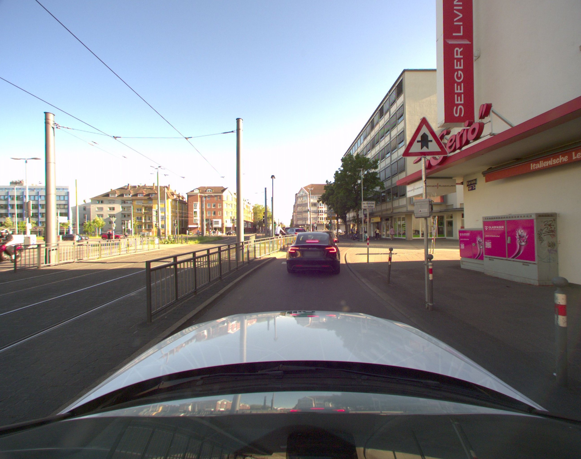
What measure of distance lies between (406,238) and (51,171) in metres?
29.1

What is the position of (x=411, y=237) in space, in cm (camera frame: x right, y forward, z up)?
(1353, 2516, -102)

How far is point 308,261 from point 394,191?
26.1 m

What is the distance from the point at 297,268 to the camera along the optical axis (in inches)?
278

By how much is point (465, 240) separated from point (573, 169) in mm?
3149

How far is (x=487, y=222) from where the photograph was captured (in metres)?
6.43

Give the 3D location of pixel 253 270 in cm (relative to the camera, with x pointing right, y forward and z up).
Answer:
(-147, 769, -147)

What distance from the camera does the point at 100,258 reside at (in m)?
11.2

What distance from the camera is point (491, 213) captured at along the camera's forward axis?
6867 mm

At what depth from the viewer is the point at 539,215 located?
5.24 meters

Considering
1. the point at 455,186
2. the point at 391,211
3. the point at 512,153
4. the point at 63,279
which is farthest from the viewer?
the point at 391,211

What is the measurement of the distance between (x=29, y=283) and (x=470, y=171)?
14.0 meters

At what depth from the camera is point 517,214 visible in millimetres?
5580

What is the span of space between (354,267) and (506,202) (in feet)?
16.2

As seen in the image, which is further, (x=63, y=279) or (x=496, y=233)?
(x=63, y=279)

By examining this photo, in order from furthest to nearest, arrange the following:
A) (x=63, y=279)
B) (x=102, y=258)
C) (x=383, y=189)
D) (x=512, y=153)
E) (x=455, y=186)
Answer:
(x=383, y=189)
(x=102, y=258)
(x=455, y=186)
(x=63, y=279)
(x=512, y=153)

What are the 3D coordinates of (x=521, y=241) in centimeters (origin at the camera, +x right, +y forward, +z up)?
(576, 552, -35)

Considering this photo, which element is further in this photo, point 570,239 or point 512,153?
point 512,153

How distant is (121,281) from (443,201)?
29.2 metres

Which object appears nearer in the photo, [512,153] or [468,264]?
[512,153]

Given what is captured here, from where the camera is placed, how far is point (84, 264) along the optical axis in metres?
9.61

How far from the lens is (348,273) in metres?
7.56

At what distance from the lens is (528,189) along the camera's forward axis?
581 centimetres
